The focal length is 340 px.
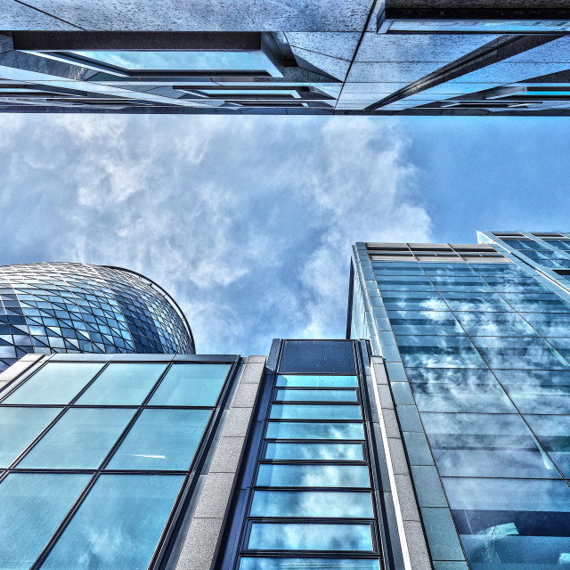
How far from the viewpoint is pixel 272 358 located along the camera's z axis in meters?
14.0

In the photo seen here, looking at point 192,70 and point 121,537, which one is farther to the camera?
point 192,70

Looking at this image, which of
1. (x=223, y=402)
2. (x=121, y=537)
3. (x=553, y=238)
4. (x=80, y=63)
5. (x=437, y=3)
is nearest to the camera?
(x=437, y=3)

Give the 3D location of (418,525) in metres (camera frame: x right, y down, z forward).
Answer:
(2.85, 5.16, 7.18)

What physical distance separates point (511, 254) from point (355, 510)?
27.6 m

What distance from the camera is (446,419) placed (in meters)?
12.3

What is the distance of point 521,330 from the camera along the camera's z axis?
58.0 feet

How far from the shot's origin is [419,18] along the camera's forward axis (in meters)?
5.17

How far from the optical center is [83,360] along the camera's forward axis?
13.3m

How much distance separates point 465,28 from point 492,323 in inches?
657

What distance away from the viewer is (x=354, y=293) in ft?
94.9

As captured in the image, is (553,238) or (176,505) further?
(553,238)

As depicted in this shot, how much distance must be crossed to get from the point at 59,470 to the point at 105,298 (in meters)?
63.6

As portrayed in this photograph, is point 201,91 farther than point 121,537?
Yes

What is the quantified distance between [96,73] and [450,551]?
52.7 feet

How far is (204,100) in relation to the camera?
13.7m

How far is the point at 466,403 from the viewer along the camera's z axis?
13078 mm

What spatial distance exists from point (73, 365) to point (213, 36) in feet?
40.0

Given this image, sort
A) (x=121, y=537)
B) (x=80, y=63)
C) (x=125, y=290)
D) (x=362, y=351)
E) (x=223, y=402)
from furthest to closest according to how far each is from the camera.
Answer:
(x=125, y=290) → (x=362, y=351) → (x=223, y=402) → (x=80, y=63) → (x=121, y=537)

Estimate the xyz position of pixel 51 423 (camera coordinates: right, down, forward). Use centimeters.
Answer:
(-696, 412, 999)

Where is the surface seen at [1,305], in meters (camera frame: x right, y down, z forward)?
(-40.19, 2.84, 47.53)

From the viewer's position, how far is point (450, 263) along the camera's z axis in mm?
26672

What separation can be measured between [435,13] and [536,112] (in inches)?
699
